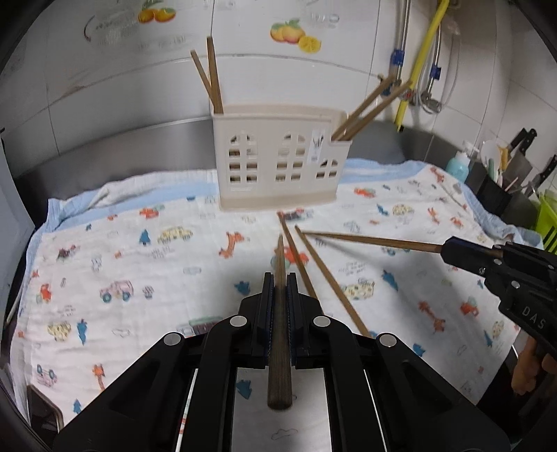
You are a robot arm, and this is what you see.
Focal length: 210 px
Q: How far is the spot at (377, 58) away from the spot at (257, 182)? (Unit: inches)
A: Roughly 15.6 inches.
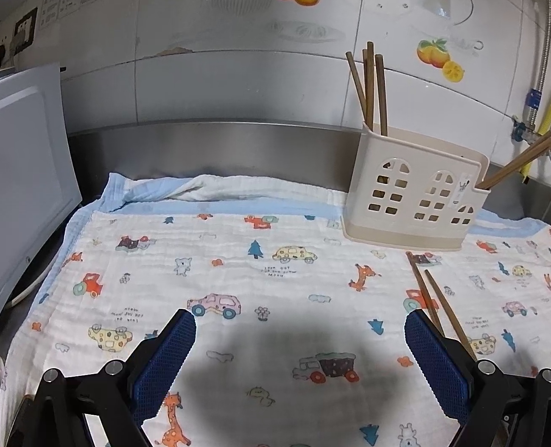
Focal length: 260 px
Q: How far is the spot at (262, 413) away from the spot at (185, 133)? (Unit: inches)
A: Roughly 14.2 inches.
